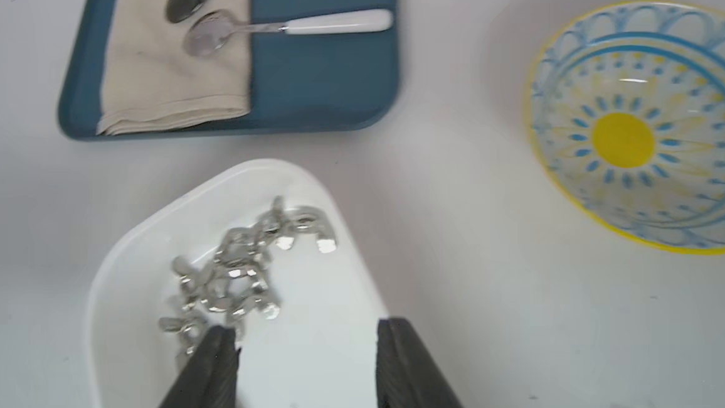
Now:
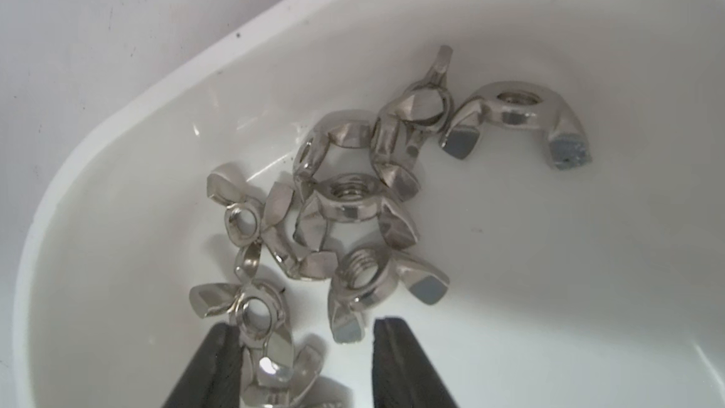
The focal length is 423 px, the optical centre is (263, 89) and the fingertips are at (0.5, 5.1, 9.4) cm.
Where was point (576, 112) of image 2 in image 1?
[331, 224]
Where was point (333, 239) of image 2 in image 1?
[230, 291]
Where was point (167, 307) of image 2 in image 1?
[143, 327]
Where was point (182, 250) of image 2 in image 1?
[155, 303]
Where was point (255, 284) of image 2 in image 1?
[192, 318]
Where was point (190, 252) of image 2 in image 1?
[159, 304]
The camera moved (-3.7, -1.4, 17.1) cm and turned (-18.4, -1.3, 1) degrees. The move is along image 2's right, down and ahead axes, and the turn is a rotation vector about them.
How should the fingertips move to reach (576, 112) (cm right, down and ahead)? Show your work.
Same point in image 1: (331, 224)
Lens distortion: small
With the camera's turn undone = (331, 224) rotated by (18.4, 1.3, -1) degrees = (339, 83)
Shift in x = 339 - 576 = -237 px
Pixels from centre = 339 - 263 = 76 px
Depth = (focal length * move right - pixels from centre * move ahead) / shift = (423 * (-3.7) - 76 * 17.1) / (-237) = (-1565.1 - 1299.6) / (-237) = -2864.7 / (-237) = 12.1 cm
Right of the camera = (x - centre x) * depth / focal length = (576 - 263) * 12.1 / 423 = 9.0 cm
Down from the camera = (y - centre y) * depth / focal length = (112 - 89) * 12.1 / 423 = 0.7 cm
From the fingertips = (right, down, depth) - fingertips = (9.0, 0.7, 12.1) - (0.5, 5.1, 9.4) = (8.5, -4.4, 2.7) cm
If I closed now, would that point be between the fingertips? no
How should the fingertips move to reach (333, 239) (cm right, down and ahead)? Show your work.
Same point in image 1: (230, 291)
Lens distortion: small, but non-square pixels can throw off triangulation
Depth by eye ~ 13.9 cm
Right of the camera ~ 2.3 cm
Down from the camera ~ 4.6 cm
From the fingertips = (right, down, depth) - fingertips = (2.3, 4.6, 13.9) - (0.5, 5.1, 9.4) = (1.8, -0.5, 4.5) cm
If I closed now, would that point be between the fingertips? no
